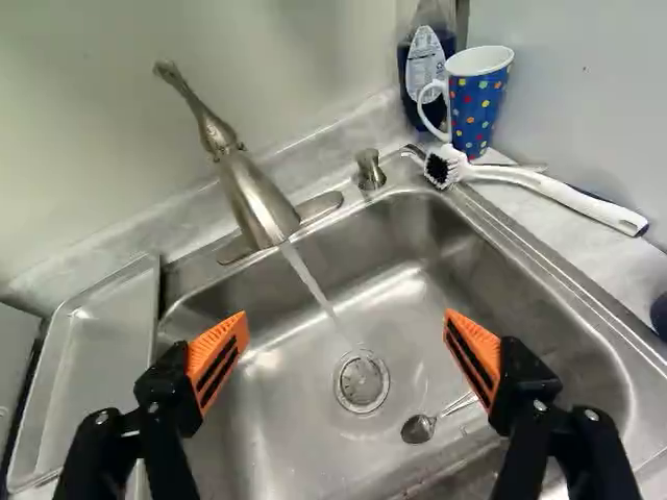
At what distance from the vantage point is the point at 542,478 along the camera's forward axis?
0.08 m

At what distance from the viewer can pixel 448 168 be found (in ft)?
1.24

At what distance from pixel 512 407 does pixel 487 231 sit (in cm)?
29.5

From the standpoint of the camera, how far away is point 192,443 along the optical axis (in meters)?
0.38

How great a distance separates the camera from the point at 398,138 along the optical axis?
1.681ft

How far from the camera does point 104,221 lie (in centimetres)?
43.5

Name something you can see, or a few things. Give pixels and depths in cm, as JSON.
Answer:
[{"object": "white brush", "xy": [552, 189], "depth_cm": 33.8}, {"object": "blue cup", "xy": [479, 110], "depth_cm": 36.0}, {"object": "spoon", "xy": [419, 428], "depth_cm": 40.5}, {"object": "basin", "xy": [417, 359], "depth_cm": 47.6}, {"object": "soap bottle", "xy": [425, 66], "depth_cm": 38.5}, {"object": "faucet", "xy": [255, 203], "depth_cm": 20.0}]

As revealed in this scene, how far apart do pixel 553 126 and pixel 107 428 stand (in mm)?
513

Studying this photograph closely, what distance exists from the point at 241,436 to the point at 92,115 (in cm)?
56.7

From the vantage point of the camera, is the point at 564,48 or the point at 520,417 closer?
the point at 520,417

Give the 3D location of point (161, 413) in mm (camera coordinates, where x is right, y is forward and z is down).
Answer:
(-75, 101, 63)

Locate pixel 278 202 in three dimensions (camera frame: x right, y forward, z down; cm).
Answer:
(-5.3, 20.5, -4.7)

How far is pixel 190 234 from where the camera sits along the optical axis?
489 mm

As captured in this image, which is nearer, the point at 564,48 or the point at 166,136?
the point at 564,48

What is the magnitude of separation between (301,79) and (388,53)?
15.9cm

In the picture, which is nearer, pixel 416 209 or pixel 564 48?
pixel 564 48

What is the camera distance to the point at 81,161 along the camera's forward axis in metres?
0.36

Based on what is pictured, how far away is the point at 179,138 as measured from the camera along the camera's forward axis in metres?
0.40
